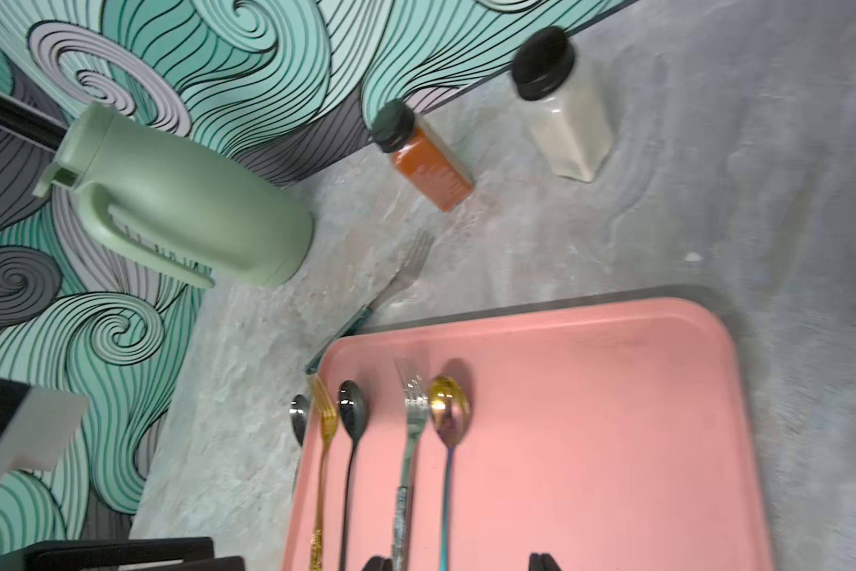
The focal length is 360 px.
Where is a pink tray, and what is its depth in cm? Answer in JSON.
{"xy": [604, 468], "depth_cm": 23.1}
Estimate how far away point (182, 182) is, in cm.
40.7
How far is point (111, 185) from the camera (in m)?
0.38
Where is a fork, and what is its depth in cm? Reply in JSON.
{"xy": [410, 378], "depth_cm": 32.9}
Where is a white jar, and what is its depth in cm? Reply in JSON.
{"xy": [564, 116], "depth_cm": 25.2}
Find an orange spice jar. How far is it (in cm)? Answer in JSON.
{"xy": [425, 159], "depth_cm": 32.6}
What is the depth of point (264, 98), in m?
0.52
